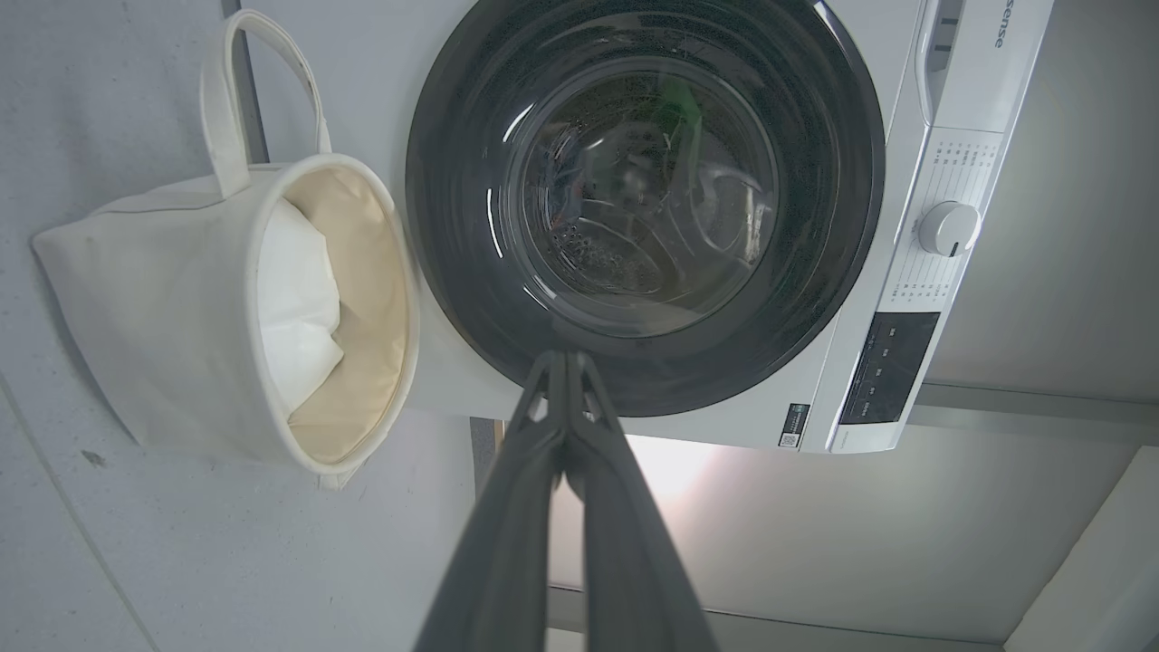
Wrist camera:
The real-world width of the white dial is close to 2.2 inches.
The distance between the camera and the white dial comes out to 17.3 inches.
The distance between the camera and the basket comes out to 12.6 inches.
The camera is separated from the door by 20.0 inches.
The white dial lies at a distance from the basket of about 27.4 inches.
